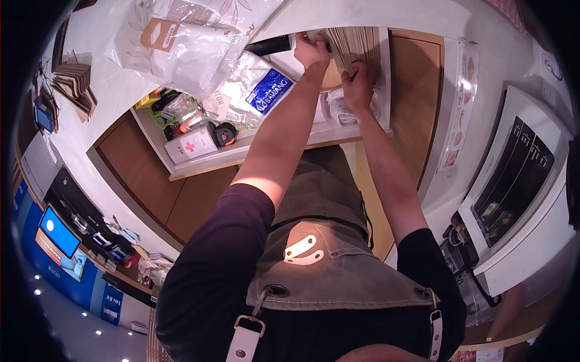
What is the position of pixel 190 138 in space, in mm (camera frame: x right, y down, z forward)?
(-391, -159, 585)

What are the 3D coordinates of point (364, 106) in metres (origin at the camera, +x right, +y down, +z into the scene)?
(0.166, -0.189, 0.412)

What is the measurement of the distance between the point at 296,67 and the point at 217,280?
22.89 inches

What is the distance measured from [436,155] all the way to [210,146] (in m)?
0.703

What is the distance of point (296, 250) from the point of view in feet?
0.961

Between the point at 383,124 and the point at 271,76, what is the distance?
392mm

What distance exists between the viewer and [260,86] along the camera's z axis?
0.495 m

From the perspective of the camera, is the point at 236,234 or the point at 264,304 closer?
the point at 264,304

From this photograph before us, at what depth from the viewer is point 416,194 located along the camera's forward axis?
31.1 cm

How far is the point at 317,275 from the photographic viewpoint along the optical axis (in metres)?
0.206

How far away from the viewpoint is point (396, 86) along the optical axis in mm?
460

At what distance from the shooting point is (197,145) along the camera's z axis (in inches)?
23.96

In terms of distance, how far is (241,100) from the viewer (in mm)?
533

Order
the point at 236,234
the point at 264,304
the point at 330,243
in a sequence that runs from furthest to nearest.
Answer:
the point at 330,243 → the point at 236,234 → the point at 264,304

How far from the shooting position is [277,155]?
10.67 inches

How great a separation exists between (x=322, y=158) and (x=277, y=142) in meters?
0.351

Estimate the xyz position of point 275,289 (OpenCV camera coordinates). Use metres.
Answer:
(-0.022, 0.108, 0.165)

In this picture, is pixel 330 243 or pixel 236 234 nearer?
pixel 236 234

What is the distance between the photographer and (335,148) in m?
0.640

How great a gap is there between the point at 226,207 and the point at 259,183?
5.3 cm

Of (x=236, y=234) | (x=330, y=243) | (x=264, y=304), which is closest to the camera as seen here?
(x=264, y=304)

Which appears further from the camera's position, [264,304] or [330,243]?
[330,243]

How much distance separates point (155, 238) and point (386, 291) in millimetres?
658
